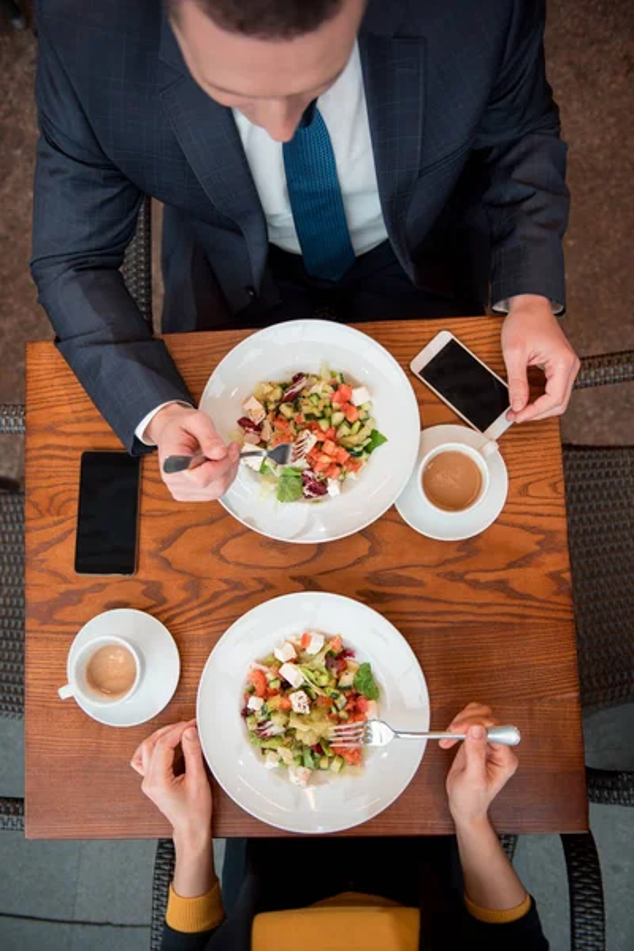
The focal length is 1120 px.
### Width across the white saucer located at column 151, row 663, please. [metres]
Approximately 0.134 m

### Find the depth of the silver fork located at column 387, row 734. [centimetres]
Approximately 123.7 cm

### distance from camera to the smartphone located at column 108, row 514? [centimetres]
Approximately 134.4 cm

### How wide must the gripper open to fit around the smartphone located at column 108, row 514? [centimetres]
Approximately 7.0 cm

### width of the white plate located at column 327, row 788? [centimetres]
Approximately 26.8 cm

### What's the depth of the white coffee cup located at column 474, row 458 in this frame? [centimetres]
Approximately 130.3 cm

